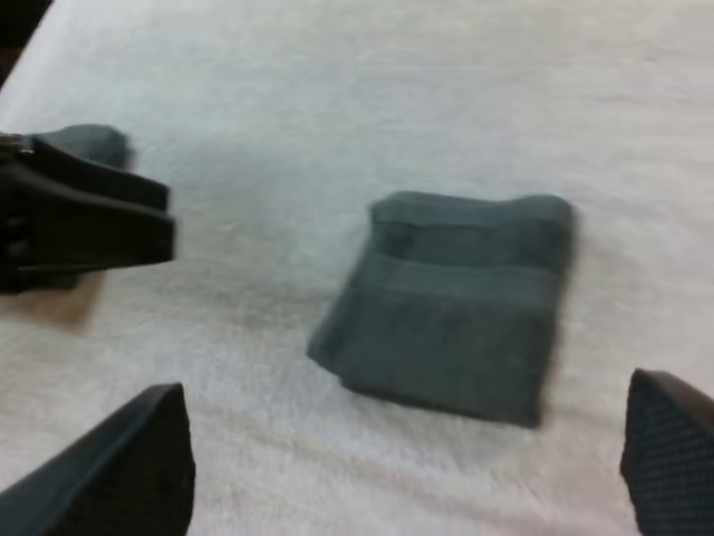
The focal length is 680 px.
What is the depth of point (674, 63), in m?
0.462
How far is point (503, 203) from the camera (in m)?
0.464
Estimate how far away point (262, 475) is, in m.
0.450
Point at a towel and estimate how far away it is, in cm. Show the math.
Location: (457, 307)
Endpoints: (419, 406), (462, 197)
Size in pixels = √((462 - 419)² + (406 - 197)²) = 213 px
Real size ≈ 14.9 cm
Depth = focal length · real size / size in pixels = 680 · 14.9 / 213 = 47.6 cm
